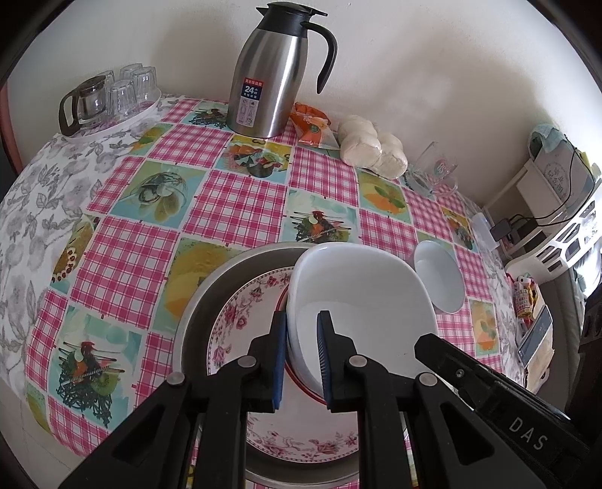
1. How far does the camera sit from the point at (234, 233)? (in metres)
0.280 m
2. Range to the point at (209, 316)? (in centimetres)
17.4 cm
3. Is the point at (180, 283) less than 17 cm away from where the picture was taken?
No
